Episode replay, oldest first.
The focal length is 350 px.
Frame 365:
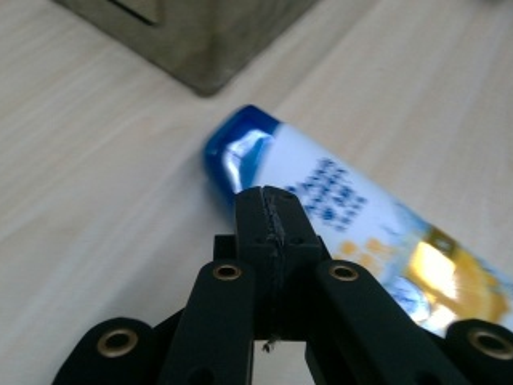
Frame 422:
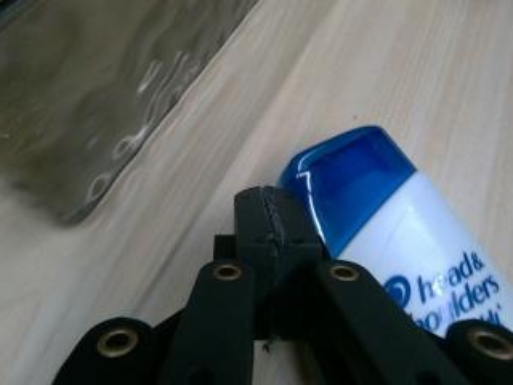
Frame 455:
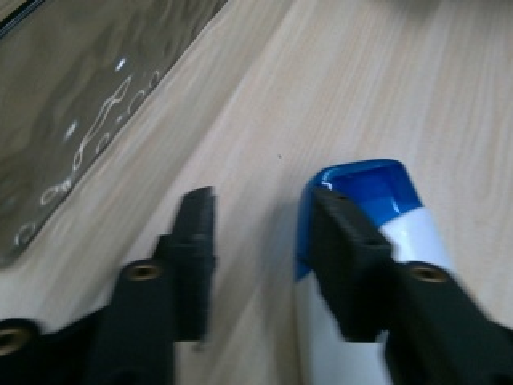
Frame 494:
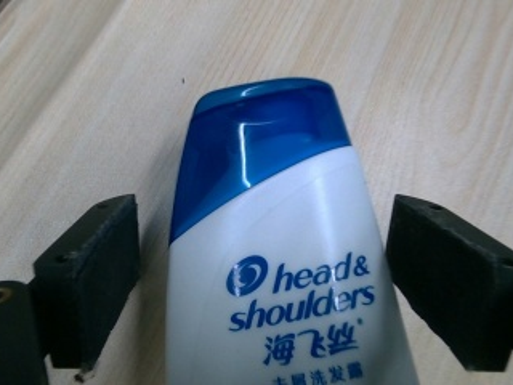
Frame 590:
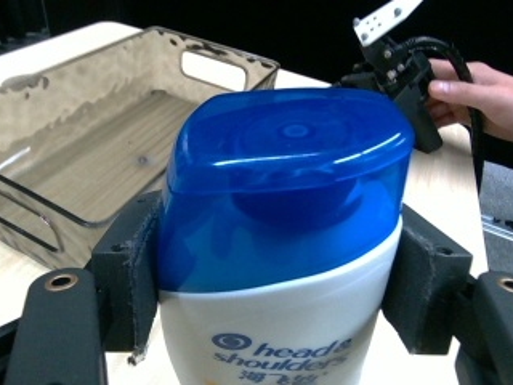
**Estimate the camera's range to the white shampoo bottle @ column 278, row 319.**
72mm.

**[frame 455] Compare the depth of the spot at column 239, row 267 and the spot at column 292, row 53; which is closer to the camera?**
The spot at column 239, row 267.

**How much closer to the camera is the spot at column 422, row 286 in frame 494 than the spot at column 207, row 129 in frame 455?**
81mm.

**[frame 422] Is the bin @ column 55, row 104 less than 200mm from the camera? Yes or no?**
Yes.

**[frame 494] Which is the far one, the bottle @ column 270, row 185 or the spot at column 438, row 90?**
The spot at column 438, row 90.

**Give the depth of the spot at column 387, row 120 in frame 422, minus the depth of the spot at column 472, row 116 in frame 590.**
-215mm.

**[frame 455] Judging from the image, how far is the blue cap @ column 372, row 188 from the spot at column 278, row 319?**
62mm.

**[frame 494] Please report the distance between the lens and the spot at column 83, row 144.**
111mm.

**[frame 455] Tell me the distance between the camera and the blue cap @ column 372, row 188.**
114mm.

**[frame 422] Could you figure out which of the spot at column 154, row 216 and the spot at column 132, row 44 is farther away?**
The spot at column 154, row 216.

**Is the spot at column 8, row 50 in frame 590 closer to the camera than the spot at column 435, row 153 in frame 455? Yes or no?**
No.

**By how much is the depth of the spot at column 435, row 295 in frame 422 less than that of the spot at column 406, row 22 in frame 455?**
121mm.

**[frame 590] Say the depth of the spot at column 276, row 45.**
978mm.

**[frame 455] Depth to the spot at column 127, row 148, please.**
151mm.

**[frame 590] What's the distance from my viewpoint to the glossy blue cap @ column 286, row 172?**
61mm.

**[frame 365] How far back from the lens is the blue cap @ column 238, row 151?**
157mm.

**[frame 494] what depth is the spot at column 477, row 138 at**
134mm.

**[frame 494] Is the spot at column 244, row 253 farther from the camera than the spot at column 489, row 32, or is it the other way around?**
The spot at column 489, row 32.

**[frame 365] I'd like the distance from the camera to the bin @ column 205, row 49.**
176mm.

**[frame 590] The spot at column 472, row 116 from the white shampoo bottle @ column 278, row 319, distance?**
385mm.

